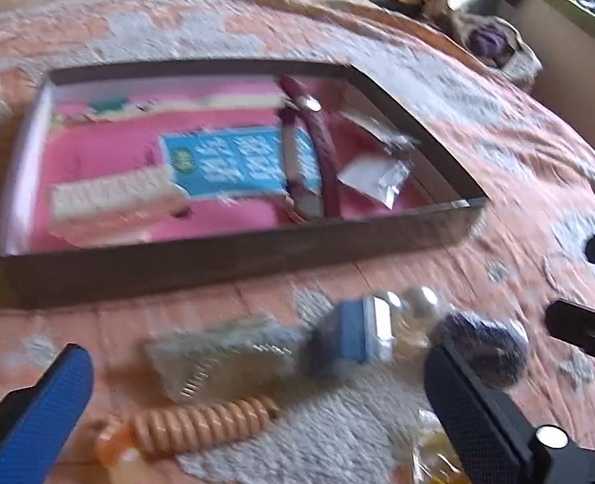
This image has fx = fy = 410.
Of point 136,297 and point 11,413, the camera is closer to point 11,413.
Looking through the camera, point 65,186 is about 0.190 m away.
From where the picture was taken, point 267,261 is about 0.221 m away.
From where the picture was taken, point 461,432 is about 0.088 m away.
